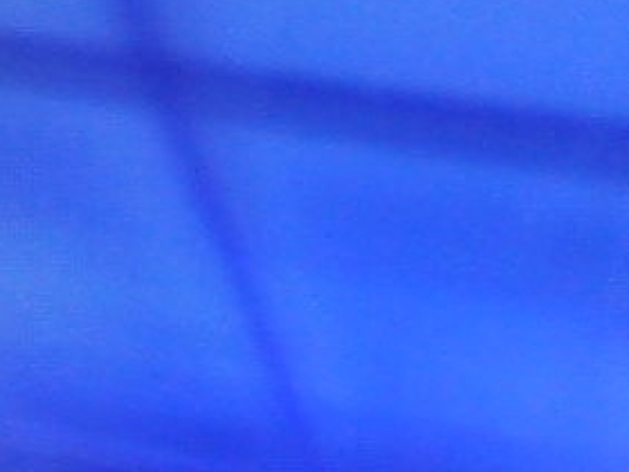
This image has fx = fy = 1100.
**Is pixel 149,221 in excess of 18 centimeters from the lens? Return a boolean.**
false

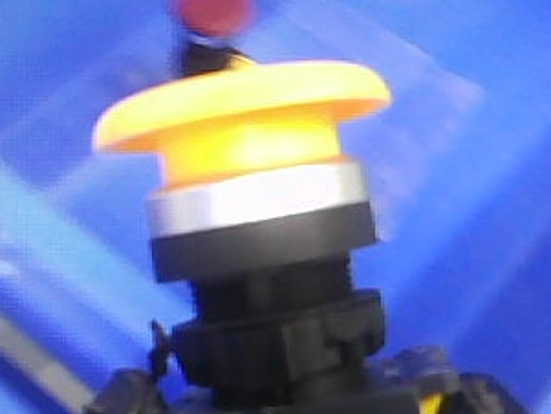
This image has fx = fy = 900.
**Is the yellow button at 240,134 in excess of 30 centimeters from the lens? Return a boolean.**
false

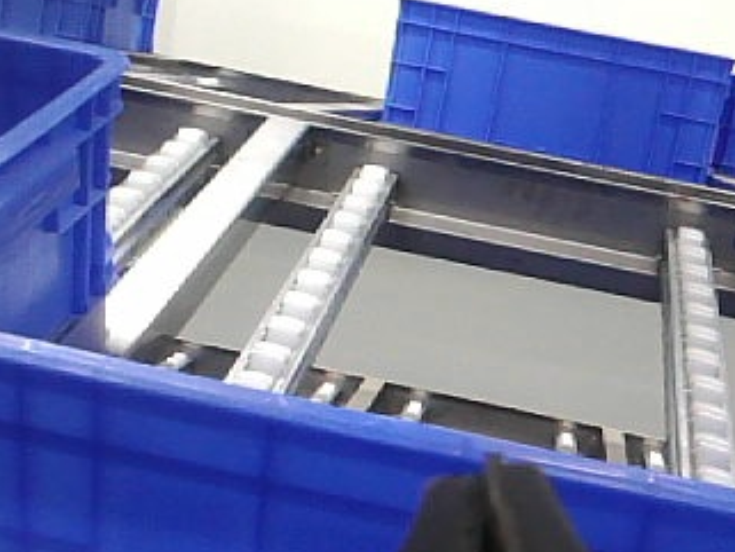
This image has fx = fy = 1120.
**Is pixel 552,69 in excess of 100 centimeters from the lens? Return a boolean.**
true

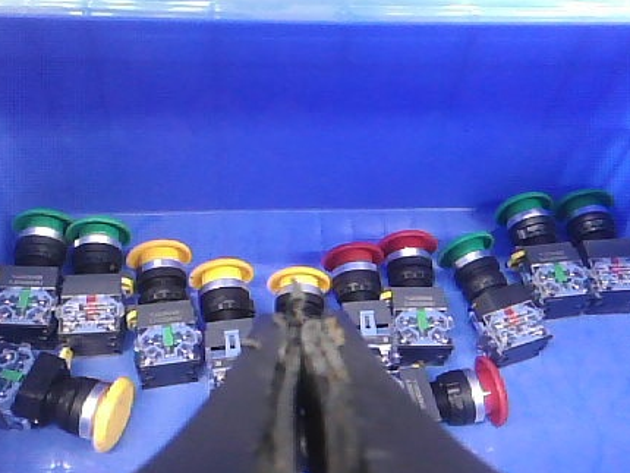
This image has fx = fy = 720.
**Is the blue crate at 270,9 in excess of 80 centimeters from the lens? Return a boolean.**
false

